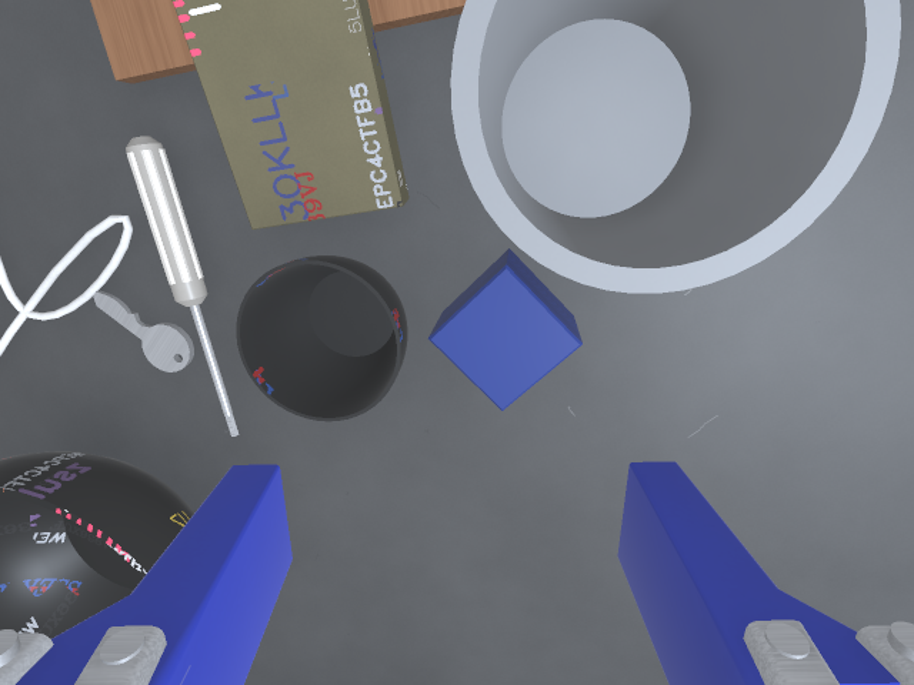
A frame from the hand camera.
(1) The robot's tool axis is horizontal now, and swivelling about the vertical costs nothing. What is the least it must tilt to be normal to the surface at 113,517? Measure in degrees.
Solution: 2°
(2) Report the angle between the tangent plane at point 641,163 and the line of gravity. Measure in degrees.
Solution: 90°
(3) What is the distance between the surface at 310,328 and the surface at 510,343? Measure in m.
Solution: 0.087 m
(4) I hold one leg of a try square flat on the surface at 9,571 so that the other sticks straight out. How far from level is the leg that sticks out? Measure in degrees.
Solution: 32°
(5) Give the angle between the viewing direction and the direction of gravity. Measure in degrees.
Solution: 20°
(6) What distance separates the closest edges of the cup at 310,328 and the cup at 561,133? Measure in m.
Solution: 0.049 m
